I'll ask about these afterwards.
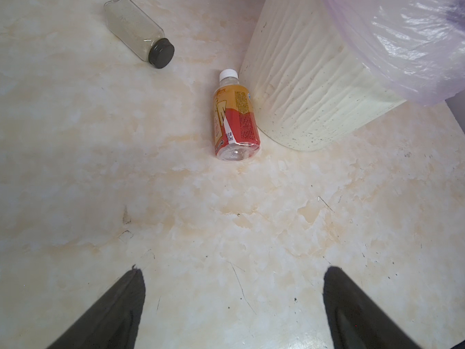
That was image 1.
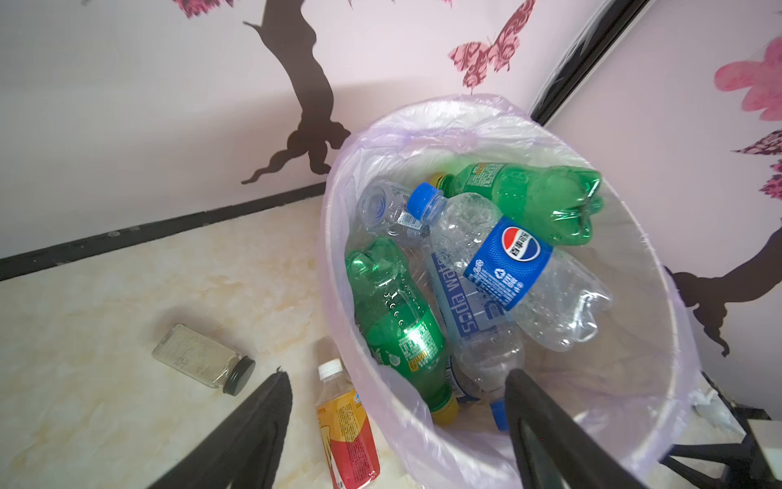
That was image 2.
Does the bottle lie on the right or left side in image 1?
Left.
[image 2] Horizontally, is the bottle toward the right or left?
Right.
